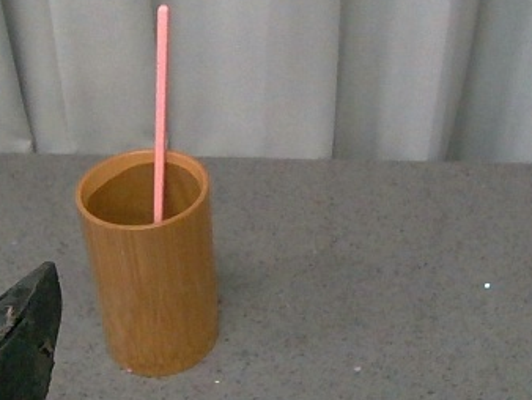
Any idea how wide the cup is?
2.9 inches
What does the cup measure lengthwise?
5.9 inches
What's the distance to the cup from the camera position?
14.4 inches
